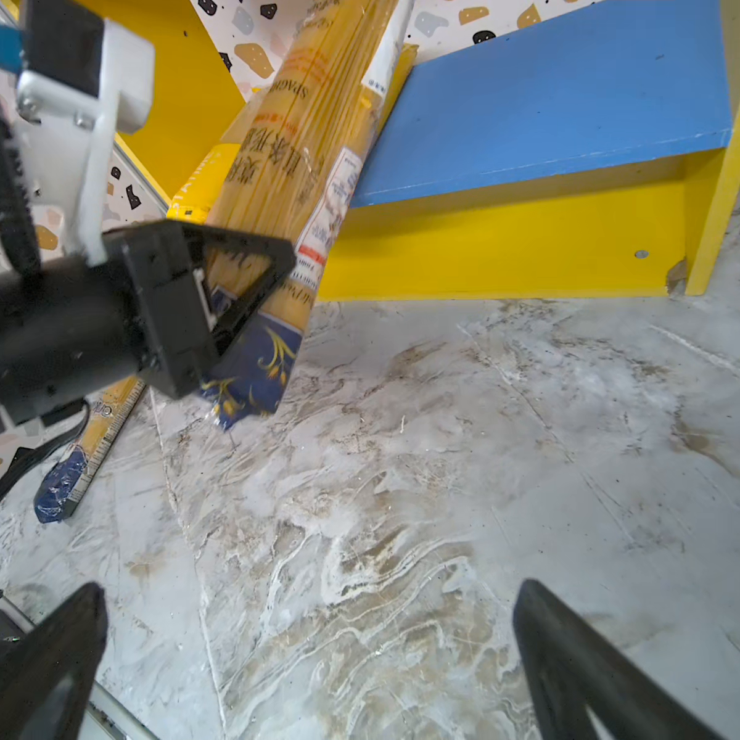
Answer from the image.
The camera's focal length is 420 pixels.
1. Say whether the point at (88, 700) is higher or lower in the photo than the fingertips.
lower
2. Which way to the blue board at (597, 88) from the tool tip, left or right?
right
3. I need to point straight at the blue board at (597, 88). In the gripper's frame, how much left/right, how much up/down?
right 22.1cm, then up 12.2cm
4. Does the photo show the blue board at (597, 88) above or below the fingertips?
above
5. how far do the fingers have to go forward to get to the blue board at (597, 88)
about 30.5cm
